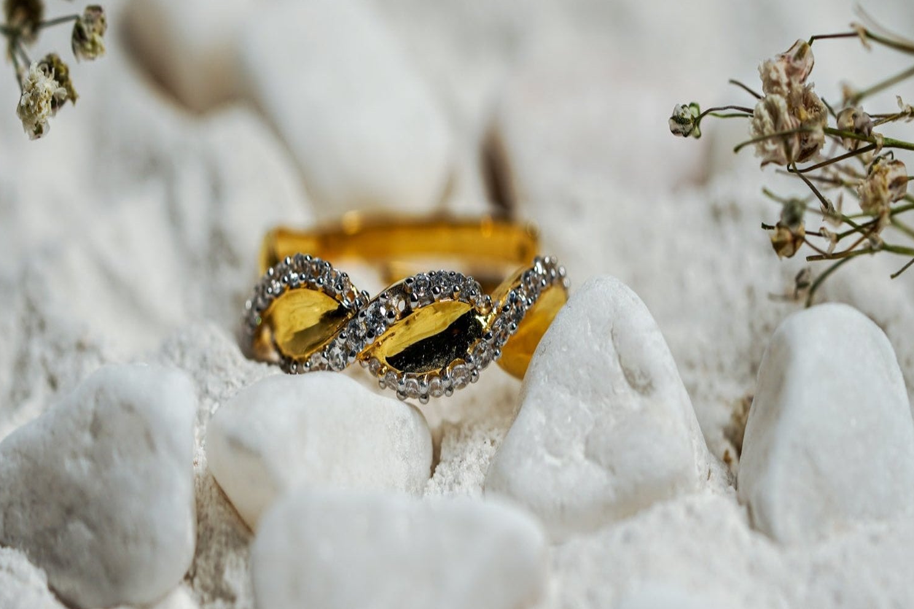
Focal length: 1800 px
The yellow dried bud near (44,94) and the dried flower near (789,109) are 46 millimetres apart.
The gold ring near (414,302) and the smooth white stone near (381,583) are 25 millimetres apart.
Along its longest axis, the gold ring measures 22 millimetres.
